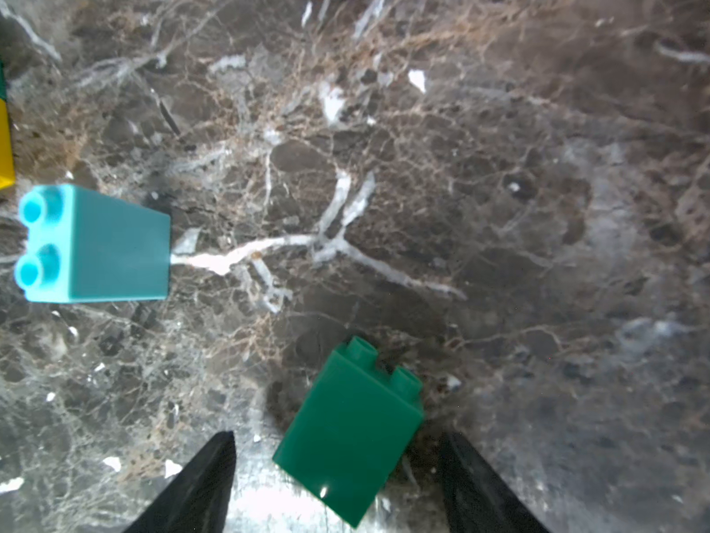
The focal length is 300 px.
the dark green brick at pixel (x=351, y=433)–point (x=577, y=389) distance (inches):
2.8
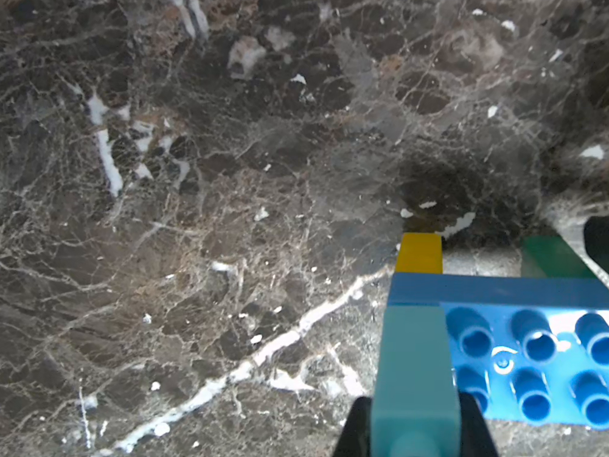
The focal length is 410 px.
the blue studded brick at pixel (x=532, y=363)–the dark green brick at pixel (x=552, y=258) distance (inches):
1.6
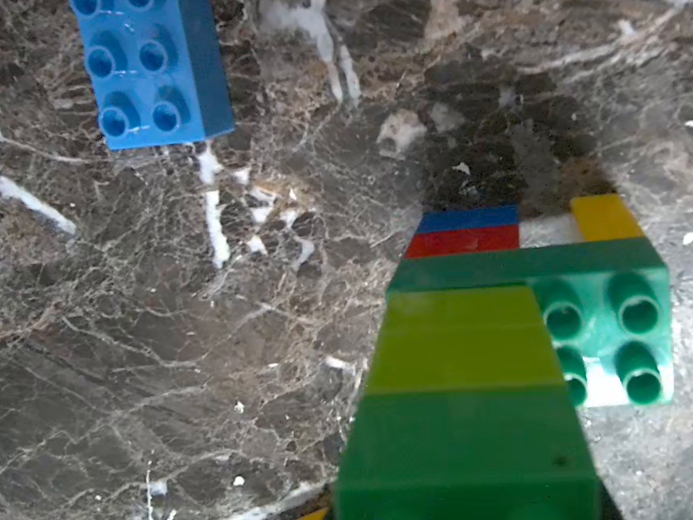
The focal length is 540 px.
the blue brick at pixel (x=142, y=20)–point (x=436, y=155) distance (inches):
3.6
